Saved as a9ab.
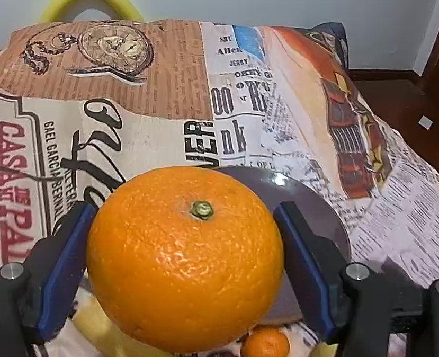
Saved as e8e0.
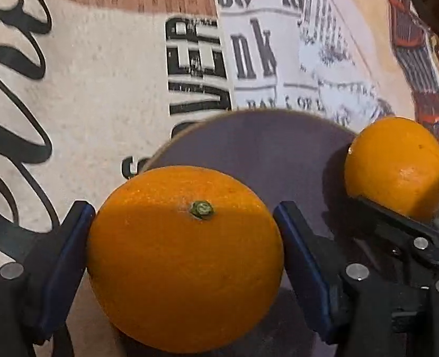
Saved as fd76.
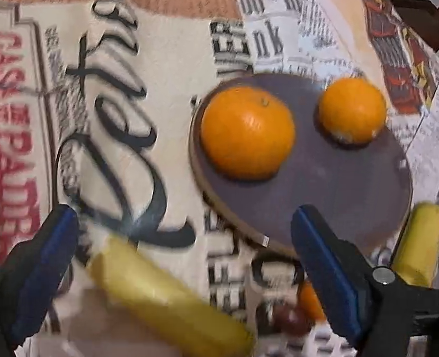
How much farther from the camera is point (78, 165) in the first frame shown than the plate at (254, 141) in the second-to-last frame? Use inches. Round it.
6 inches

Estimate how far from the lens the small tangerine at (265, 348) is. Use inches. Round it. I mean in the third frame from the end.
9 inches

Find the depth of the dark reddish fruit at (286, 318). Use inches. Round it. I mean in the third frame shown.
7 inches

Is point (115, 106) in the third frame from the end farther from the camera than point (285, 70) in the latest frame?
yes

